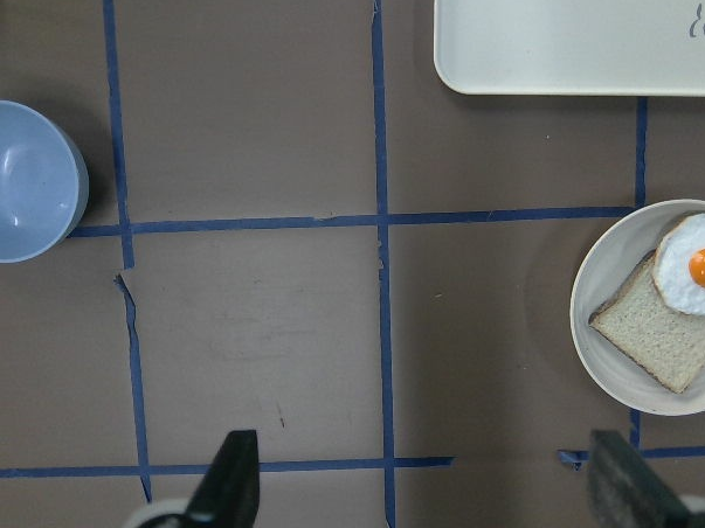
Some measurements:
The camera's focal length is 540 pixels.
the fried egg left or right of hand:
Right
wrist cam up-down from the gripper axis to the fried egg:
Up by 0.4cm
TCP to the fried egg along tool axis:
32.0cm
